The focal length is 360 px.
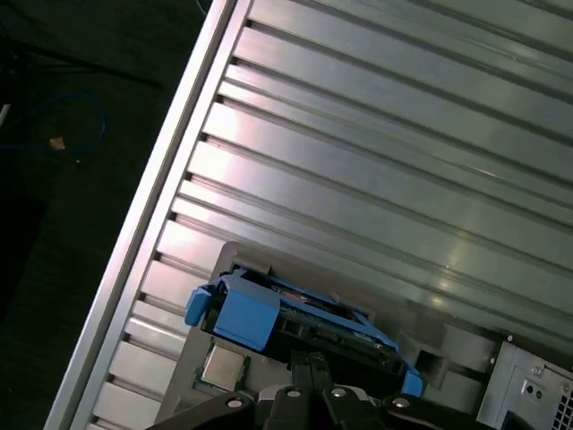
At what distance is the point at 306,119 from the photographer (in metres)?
0.332

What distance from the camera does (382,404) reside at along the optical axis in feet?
0.352

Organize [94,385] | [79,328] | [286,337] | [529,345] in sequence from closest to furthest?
[286,337]
[529,345]
[94,385]
[79,328]

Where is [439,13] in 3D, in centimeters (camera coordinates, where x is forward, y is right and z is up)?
(33.5, 14.6, 19.6)

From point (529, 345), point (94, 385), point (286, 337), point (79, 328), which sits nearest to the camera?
point (286, 337)

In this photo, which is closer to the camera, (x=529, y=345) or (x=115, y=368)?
(x=529, y=345)

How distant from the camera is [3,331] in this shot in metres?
1.120

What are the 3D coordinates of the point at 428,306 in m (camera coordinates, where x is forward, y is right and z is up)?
(0.326, 0.131, -0.081)

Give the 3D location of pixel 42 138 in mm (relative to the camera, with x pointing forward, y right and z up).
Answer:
(1145, -799, 263)

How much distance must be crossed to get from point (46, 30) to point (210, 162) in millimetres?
1238

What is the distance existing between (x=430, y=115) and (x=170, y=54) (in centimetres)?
106.5

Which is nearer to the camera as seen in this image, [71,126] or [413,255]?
[413,255]

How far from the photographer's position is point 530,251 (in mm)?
328

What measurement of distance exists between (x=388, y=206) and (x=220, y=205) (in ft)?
0.510

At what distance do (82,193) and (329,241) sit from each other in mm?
1077

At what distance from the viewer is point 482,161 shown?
1.085 feet

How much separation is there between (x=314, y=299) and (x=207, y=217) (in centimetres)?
12.5

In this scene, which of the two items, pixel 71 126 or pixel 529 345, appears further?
pixel 71 126

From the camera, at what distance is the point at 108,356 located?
12.64 inches

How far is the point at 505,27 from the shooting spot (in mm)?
334

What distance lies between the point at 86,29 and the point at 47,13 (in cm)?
13.4

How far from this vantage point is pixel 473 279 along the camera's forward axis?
1.077ft

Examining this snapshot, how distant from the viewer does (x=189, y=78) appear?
0.333 metres
